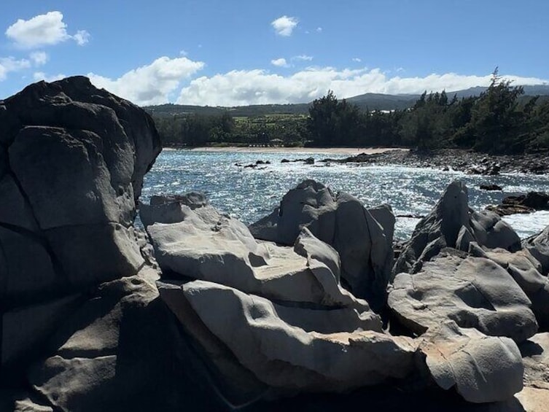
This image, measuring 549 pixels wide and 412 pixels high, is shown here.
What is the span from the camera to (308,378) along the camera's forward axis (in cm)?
638

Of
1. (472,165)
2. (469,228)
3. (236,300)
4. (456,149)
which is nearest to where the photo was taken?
(236,300)

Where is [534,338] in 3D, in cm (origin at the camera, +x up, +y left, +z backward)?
(-205, -401, -923)

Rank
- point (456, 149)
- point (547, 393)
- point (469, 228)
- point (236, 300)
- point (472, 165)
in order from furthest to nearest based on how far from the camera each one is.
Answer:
point (456, 149) → point (472, 165) → point (469, 228) → point (547, 393) → point (236, 300)

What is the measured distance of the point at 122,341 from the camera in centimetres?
631

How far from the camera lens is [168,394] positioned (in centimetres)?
615

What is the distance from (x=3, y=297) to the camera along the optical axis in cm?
656

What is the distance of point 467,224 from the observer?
1278 cm

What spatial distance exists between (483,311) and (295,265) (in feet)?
10.7

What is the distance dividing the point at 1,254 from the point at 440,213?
939cm

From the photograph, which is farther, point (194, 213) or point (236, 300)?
point (194, 213)

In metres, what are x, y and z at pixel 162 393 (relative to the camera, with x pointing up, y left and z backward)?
(-1.93, 1.15, -6.14)

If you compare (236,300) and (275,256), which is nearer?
(236,300)

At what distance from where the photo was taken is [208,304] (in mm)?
6053

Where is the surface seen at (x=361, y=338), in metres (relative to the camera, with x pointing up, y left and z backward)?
(-1.44, -0.95, -6.45)

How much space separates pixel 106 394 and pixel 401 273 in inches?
257

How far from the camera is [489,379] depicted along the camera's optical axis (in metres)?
6.50

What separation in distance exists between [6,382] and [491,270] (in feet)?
24.4

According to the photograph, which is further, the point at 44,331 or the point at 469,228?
the point at 469,228

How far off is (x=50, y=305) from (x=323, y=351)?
9.86 ft

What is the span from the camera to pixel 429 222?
1353 cm

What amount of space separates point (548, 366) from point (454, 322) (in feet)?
5.74

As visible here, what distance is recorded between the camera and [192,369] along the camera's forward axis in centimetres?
632
